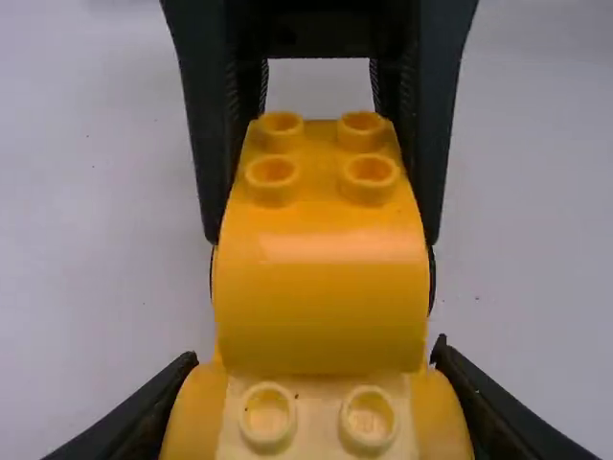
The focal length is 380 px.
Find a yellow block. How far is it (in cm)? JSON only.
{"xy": [320, 280], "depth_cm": 6.1}
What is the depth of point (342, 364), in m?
0.063
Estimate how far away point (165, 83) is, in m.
0.219
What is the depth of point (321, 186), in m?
0.071
